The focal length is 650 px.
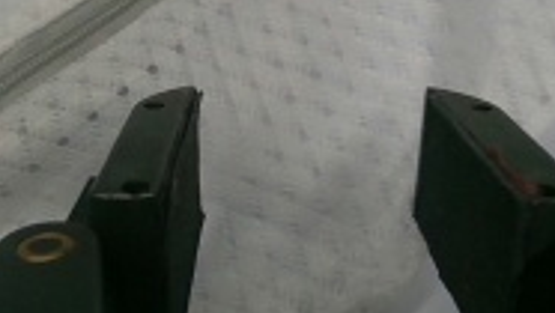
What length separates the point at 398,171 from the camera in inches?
5.10

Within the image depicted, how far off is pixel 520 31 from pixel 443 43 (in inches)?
0.66

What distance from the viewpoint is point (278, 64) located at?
0.135 metres

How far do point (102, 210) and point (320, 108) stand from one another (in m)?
0.069

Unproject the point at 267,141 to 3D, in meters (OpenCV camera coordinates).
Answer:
(-0.002, -0.003, 0.130)

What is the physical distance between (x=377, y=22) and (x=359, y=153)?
0.030 m

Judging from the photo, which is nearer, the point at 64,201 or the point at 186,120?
the point at 186,120

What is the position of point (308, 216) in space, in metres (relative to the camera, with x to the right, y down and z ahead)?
(0.006, 0.011, 0.125)

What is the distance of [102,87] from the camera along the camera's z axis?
5.21 inches

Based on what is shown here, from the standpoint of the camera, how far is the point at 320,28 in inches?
5.43

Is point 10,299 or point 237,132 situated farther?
point 237,132

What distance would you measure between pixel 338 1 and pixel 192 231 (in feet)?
0.232

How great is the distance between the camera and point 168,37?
136 millimetres

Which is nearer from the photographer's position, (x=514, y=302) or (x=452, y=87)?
(x=514, y=302)

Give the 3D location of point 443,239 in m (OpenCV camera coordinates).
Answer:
(0.023, 0.012, 0.094)

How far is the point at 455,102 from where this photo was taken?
94 mm

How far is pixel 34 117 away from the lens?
0.129m

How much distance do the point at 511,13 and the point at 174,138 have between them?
0.090 metres

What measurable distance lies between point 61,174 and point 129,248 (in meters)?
0.058

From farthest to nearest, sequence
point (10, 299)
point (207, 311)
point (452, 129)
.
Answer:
point (207, 311) > point (452, 129) > point (10, 299)

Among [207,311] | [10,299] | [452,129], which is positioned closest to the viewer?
[10,299]

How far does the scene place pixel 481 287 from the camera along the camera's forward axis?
0.082 metres

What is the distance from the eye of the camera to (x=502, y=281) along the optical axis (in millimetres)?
77
